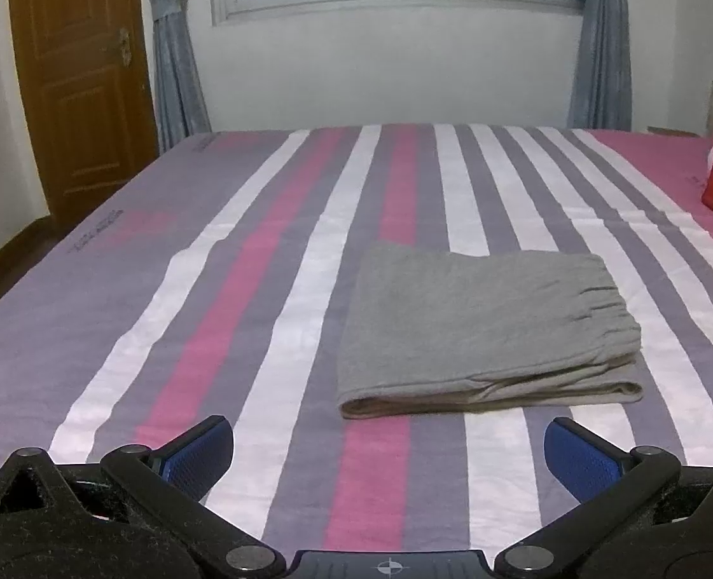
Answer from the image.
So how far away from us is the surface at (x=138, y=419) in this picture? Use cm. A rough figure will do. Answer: ~43 cm
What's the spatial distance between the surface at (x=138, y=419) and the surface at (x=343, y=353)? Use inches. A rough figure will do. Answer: ~9 in
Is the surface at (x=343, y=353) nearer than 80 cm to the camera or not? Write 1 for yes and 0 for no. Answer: 1
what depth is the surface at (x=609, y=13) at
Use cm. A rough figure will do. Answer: ~158 cm
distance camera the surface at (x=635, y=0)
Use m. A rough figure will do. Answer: ~1.57 m
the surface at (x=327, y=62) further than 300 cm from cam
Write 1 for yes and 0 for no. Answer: 0
